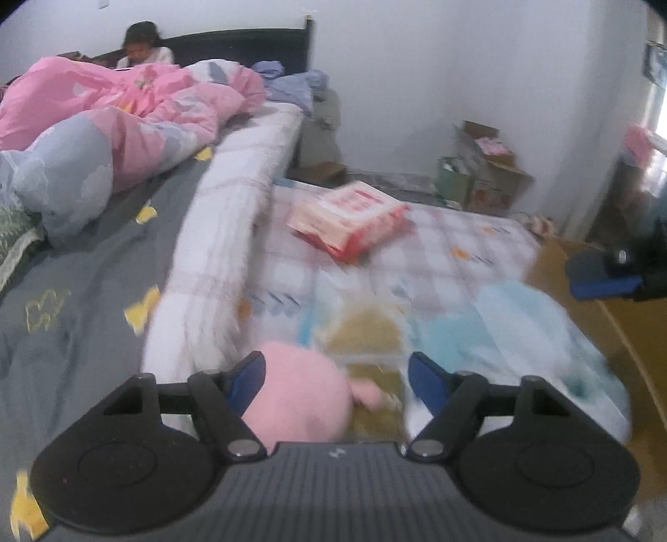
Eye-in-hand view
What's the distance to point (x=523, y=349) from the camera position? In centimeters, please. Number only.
23.8
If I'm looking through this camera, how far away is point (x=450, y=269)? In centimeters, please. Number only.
46.5
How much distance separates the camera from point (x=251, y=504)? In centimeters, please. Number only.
4.3
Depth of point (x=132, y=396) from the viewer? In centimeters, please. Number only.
7.5
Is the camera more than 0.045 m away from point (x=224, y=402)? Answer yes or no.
yes
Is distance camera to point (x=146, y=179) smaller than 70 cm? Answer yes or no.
yes
